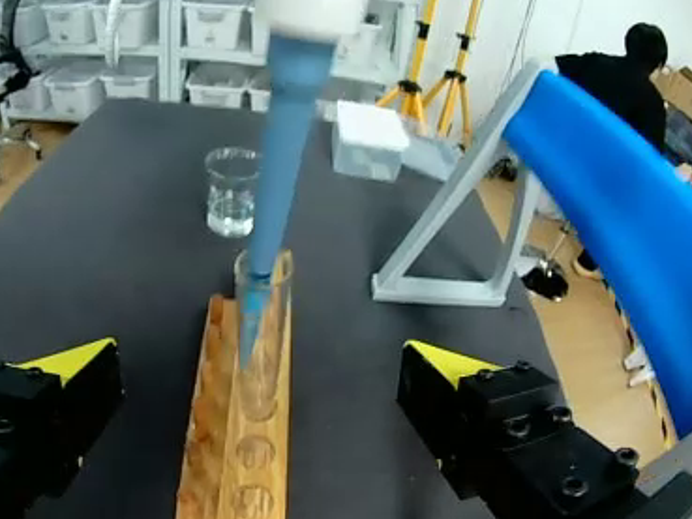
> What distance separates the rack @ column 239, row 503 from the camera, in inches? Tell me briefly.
In camera coordinates, the rack @ column 239, row 503 has a depth of 7.0 in.
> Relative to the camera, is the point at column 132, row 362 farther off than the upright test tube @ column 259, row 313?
yes
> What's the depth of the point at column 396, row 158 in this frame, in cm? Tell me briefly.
The depth of the point at column 396, row 158 is 57.4 cm.
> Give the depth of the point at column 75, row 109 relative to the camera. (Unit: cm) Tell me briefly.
In camera coordinates, the point at column 75, row 109 has a depth of 165.4 cm.
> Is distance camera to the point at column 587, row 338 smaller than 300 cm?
yes
